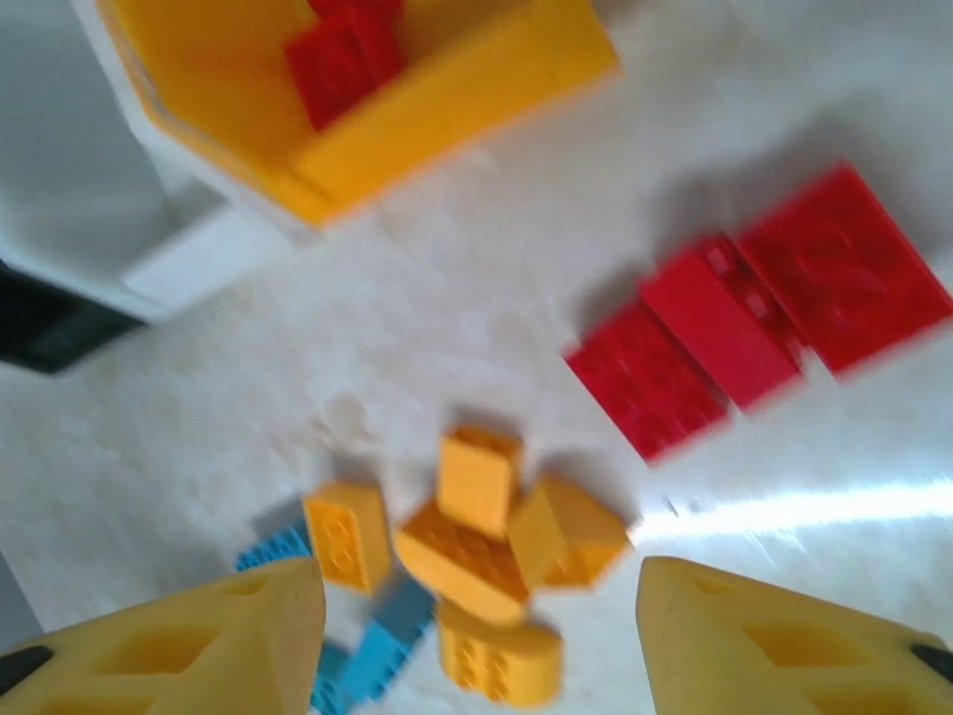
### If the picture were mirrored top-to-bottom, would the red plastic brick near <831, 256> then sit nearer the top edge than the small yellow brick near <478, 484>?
No

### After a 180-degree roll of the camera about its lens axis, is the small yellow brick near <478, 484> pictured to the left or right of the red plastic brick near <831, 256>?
Right

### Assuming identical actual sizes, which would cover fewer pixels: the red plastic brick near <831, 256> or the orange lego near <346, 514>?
The orange lego

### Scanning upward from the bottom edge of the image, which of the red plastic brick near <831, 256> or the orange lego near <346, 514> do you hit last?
The red plastic brick

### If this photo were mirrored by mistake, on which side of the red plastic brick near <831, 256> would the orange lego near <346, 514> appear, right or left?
Right

